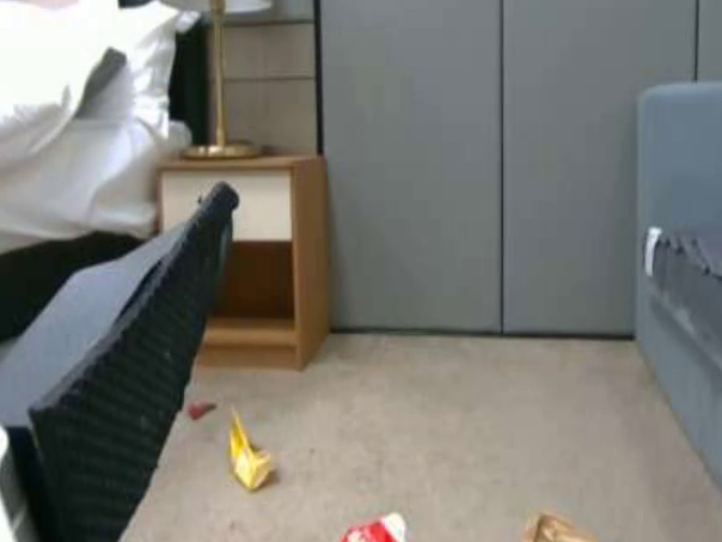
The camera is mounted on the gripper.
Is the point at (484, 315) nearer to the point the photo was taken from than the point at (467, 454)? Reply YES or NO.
NO.

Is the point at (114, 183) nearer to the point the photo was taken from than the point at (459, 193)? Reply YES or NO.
YES.

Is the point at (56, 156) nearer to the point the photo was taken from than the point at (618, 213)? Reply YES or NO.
YES.

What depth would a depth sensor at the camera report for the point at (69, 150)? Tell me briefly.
1.39 meters, roughly.

